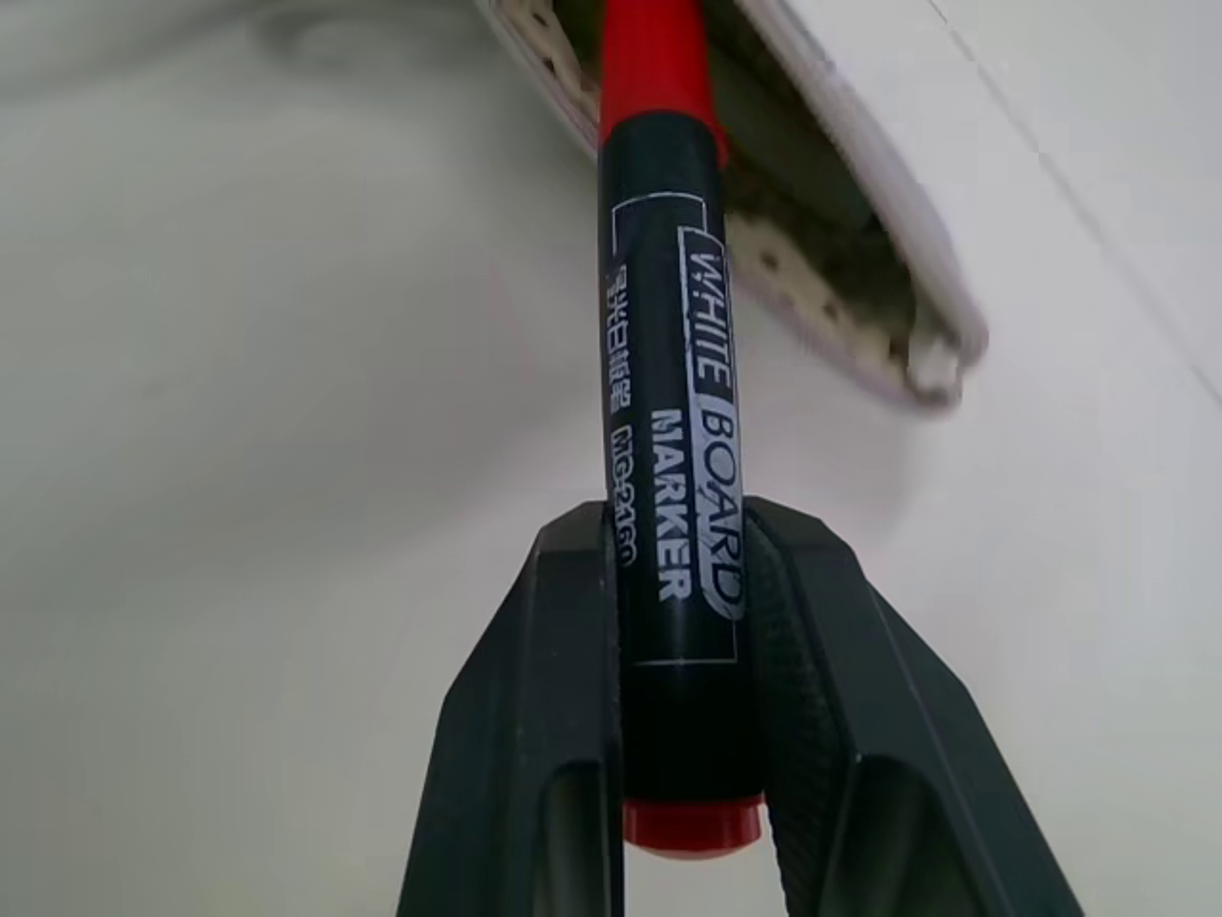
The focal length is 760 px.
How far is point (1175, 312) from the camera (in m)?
0.279
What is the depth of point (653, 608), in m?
0.081
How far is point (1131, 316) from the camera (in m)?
0.268
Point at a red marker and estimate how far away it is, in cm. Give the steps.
Location: (657, 384)
Endpoints: (603, 430), (737, 424)
Size in pixels = √((737 - 603)² + (430 - 424)²) = 134 px
Real size ≈ 1.6 cm
Distance from the camera = focal length · real size / size in pixels = 760 · 1.6 / 134 = 9.1 cm
